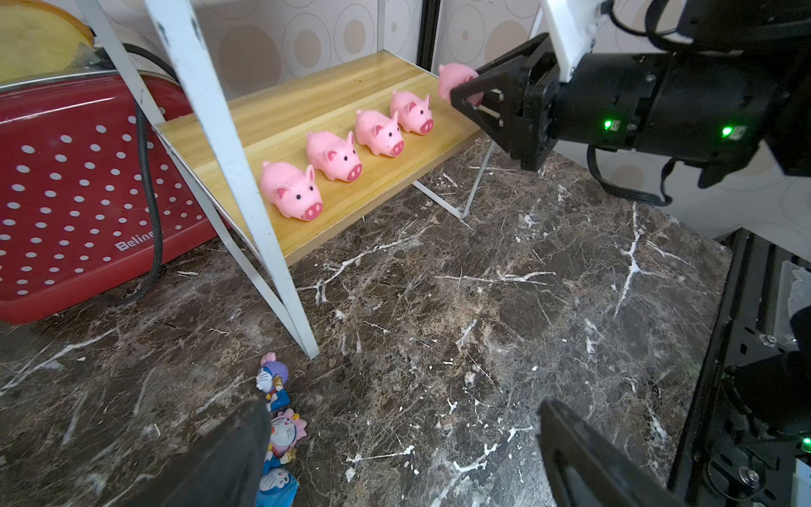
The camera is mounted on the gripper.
The width across the pig at x=330, y=152 works out to 4 cm.
Comparing how far the purple-hatted figurine at x=271, y=377 and the pig at x=330, y=152 are from the camera, the nearer is the pig.
